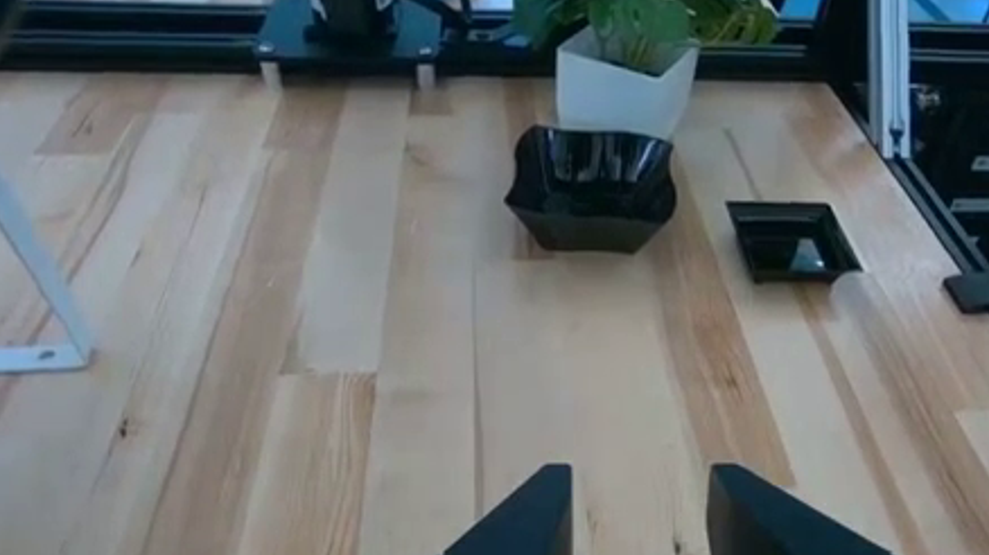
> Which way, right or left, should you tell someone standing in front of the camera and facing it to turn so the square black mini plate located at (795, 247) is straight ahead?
left
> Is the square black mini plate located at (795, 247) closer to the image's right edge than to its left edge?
yes
